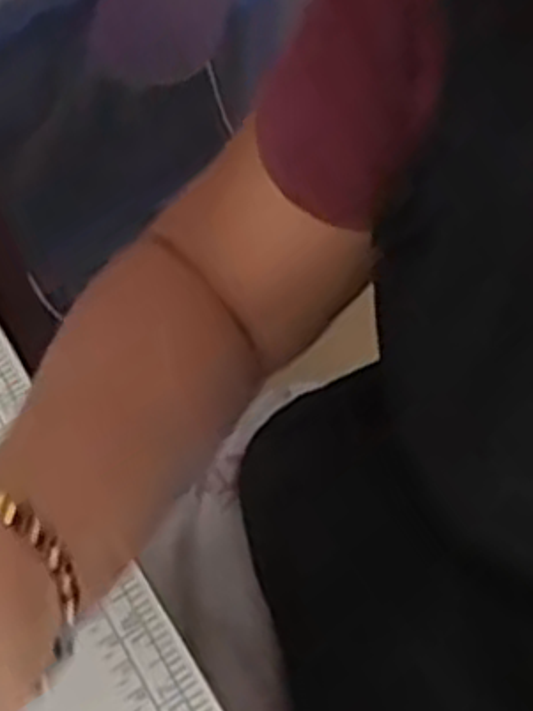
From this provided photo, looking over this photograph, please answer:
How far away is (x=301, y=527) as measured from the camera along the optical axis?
0.47 m

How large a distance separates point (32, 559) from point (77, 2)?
628 mm

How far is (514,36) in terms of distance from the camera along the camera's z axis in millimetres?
250

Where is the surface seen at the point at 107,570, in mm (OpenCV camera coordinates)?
(-46, 61, 322)

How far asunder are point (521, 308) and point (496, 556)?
0.09m

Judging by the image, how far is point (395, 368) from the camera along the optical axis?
315mm

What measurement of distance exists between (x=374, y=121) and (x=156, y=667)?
19.9 cm

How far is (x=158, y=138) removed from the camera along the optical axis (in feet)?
2.94

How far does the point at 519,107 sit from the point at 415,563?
0.18 meters

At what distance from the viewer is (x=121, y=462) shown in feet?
1.09

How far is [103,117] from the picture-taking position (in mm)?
852

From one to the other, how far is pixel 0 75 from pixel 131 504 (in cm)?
55.1

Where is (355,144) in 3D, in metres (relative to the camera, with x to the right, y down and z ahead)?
(0.027, -0.063, 0.323)

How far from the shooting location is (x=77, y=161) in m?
0.85

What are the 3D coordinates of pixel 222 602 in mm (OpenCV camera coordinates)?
(-22, 118, 545)

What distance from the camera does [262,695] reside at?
1.801 feet

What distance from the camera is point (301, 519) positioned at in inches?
18.34
